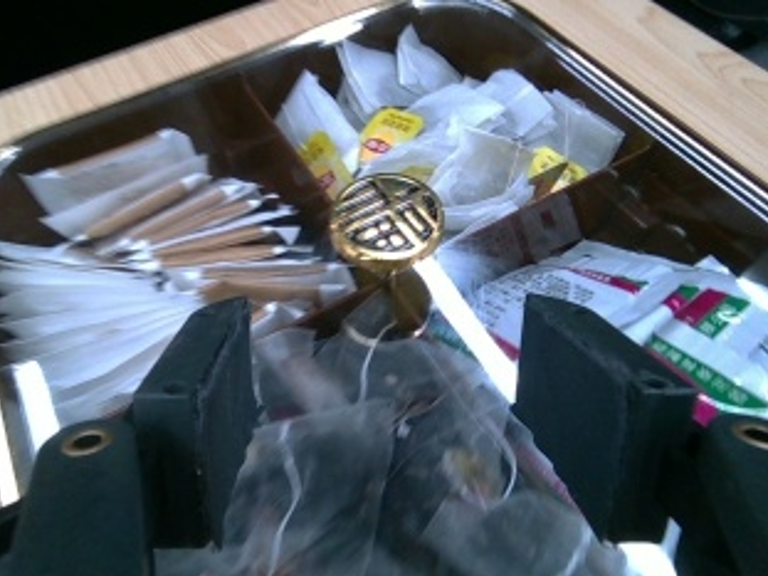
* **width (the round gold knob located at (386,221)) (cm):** 3
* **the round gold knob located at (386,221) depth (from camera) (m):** 0.16
